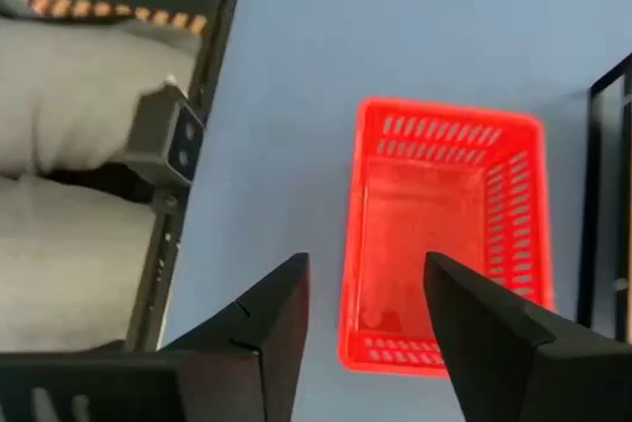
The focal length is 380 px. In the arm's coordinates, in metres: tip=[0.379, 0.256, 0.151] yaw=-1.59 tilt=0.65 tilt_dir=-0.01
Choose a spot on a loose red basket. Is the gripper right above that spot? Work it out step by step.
Loose red basket: at (444, 235)
Where the gripper would land: (359, 301)
Error right in the image ≈ 0.059 m
Error up in the image ≈ 0.045 m
Image right, in the arm's axes = (cos(yaw), sin(yaw)) = (cos(-1.59), sin(-1.59)) = (-0.019, -1.000)
Image up, in the arm's axes = (-sin(yaw), cos(yaw)) = (1.000, -0.019)
Move = error right · image right + error up · image up = 0.059 · (-0.019, -1.000) + 0.045 · (1.000, -0.019) = (0.044, -0.060) m
New position = tip + move = (0.379, 0.256) + (0.044, -0.060) = (0.423, 0.196) m
Length of the move = √(0.044² + (-0.060)²) = 0.074 m
Lined up (within 0.02 m)? 0.074 ≥ 0.02, so no
